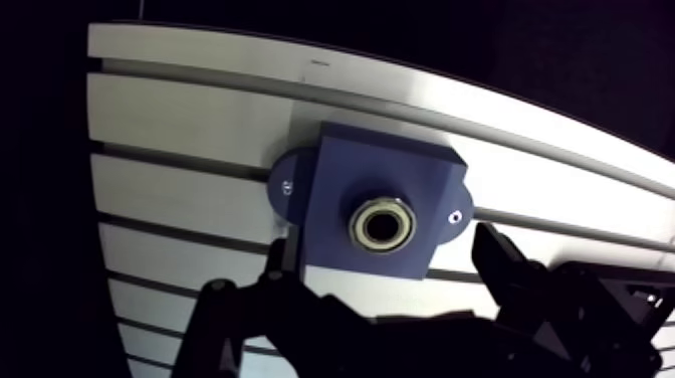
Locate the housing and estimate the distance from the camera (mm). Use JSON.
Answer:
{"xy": [336, 181], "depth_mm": 189}

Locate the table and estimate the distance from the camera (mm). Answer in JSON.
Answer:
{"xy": [181, 121], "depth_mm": 197}

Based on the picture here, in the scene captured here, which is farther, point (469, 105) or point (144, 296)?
point (144, 296)

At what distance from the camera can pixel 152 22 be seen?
0.174 m

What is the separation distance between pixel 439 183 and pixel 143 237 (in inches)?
7.29

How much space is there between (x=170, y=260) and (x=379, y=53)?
18.3cm

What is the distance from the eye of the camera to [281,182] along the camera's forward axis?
204mm

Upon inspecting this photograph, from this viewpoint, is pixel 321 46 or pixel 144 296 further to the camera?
pixel 144 296

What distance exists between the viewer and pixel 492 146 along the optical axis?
0.206 m

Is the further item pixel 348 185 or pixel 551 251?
pixel 551 251

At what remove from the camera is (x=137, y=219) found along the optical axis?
9.18 inches

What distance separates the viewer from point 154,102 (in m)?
0.191

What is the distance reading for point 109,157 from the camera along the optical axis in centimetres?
20.6

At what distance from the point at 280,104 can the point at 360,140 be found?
0.150 ft

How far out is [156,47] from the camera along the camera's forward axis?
17.8 cm

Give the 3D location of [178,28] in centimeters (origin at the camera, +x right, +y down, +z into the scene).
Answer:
(-7.4, -8.4, 17.4)

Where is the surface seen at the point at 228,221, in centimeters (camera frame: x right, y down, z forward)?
(-5.6, 1.7, 22.6)

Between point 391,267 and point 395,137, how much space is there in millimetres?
73

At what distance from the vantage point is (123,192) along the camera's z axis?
8.52 inches
